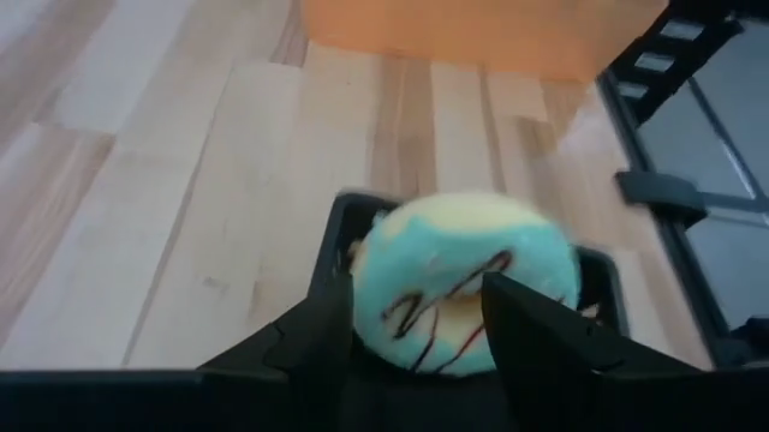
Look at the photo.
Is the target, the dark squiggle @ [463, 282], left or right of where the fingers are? Confirmed: right.
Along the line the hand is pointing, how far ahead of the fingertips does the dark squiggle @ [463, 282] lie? The dark squiggle @ [463, 282]: 0.6 cm.
